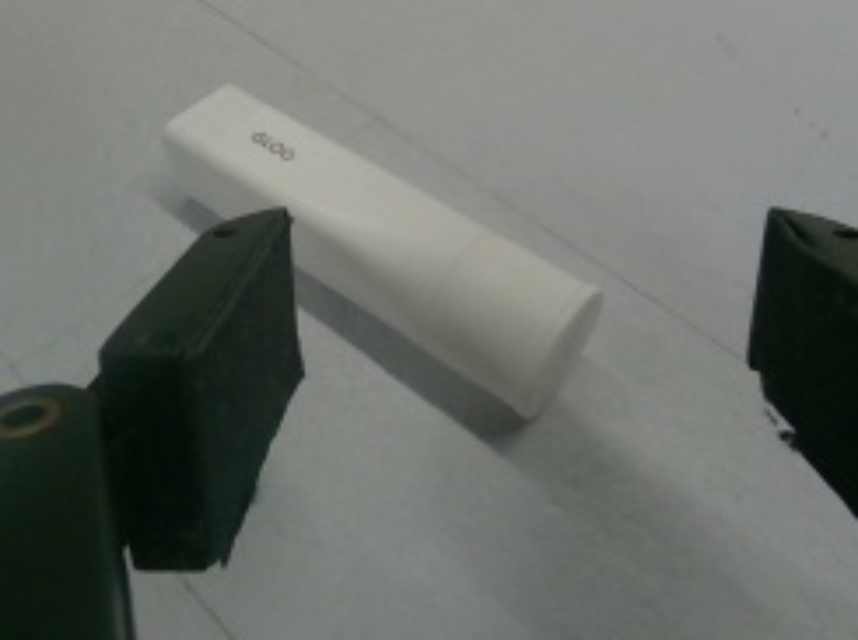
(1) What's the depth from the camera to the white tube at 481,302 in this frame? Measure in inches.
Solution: Approx. 4.9in.
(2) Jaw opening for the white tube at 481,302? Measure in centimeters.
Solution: Approx. 2.3cm.
